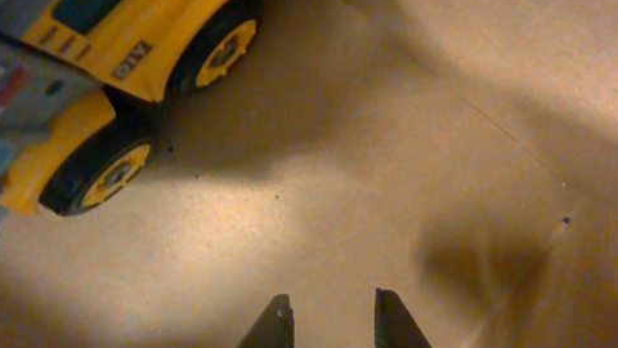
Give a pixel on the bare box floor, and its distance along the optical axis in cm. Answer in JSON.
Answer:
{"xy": [430, 154], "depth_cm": 13.9}

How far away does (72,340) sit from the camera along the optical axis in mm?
140

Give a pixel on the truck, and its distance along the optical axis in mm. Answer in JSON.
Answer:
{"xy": [81, 49], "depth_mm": 74}

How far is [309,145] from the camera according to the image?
0.451 ft

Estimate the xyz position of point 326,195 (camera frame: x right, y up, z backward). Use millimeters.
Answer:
(6, -7, -139)

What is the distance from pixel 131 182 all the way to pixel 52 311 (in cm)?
5.0

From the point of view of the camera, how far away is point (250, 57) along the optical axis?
0.136 m

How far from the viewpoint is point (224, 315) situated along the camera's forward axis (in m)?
0.140

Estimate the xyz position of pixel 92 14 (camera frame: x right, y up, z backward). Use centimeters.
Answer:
(-3.6, 2.6, -6.9)

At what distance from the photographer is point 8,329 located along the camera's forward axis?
13.9cm

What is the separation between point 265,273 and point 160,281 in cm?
3.5

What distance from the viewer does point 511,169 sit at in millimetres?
138

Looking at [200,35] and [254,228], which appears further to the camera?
[254,228]

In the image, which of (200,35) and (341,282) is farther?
(341,282)

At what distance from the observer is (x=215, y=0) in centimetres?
9.0

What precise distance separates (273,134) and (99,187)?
0.173 ft

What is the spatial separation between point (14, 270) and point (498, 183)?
6.33 inches

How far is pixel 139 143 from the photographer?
11.1 centimetres
